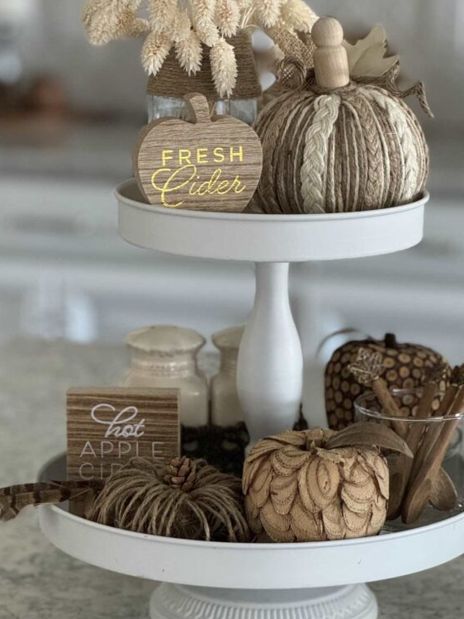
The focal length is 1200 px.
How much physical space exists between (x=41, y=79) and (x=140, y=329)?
249 centimetres

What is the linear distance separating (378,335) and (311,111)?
1.78 m

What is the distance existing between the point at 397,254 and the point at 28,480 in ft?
4.81

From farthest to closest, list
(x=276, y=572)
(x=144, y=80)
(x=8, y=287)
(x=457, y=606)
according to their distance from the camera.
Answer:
1. (x=144, y=80)
2. (x=8, y=287)
3. (x=457, y=606)
4. (x=276, y=572)

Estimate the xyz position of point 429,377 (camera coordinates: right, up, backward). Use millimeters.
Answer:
(165, -57, -1006)

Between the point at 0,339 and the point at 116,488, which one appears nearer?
the point at 116,488

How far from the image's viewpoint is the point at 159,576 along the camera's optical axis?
2.79 ft

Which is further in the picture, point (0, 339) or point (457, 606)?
point (0, 339)

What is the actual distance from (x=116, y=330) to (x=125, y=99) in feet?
3.11

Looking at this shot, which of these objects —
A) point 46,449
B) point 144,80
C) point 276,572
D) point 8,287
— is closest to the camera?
point 276,572

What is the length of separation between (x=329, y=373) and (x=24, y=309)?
6.05 ft

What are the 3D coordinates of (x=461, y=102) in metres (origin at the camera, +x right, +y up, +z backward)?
(0.62, 0.56, -3.25)

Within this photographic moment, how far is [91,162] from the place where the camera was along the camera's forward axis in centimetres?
271

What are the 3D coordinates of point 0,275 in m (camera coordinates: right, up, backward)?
(-0.54, 0.08, -2.79)

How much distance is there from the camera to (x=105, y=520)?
0.88 meters

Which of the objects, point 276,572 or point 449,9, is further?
point 449,9

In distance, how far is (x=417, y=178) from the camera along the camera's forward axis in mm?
906

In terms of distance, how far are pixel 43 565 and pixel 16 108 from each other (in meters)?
2.50

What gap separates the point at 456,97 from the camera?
3.25 m

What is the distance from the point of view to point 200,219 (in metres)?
0.85

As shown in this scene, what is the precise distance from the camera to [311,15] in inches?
37.3

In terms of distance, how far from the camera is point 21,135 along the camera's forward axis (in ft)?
10.2

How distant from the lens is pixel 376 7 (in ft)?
10.6
